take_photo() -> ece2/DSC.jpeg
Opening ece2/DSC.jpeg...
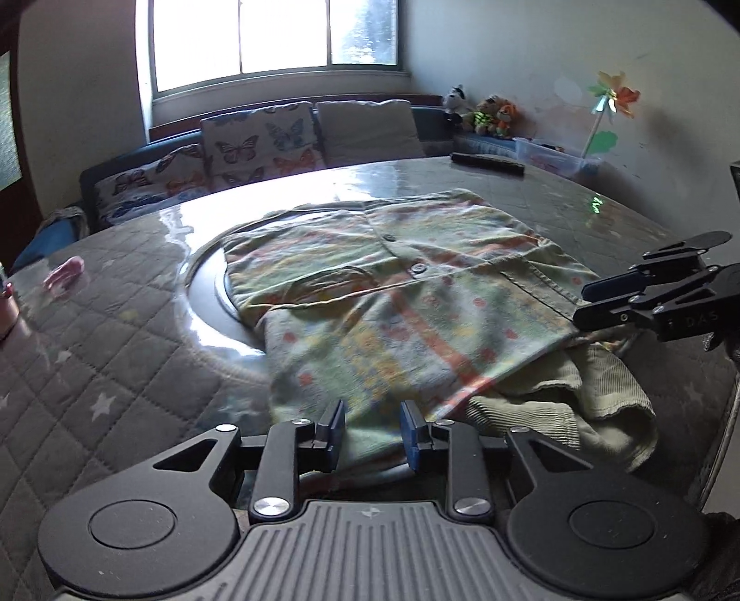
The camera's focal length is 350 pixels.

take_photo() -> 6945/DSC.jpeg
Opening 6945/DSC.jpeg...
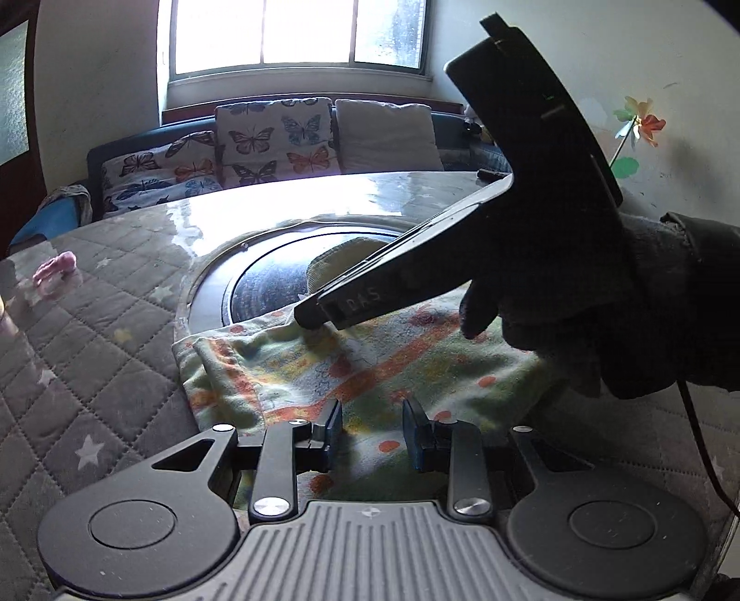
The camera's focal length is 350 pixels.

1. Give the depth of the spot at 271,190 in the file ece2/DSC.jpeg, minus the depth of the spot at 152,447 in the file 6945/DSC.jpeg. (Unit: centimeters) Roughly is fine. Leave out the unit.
36
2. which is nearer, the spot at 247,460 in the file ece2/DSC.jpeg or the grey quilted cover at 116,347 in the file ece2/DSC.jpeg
spot at 247,460 in the file ece2/DSC.jpeg
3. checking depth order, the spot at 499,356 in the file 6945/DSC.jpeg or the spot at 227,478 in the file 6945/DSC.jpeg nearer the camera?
spot at 227,478 in the file 6945/DSC.jpeg
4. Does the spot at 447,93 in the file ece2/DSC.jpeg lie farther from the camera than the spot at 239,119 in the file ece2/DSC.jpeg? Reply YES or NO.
YES
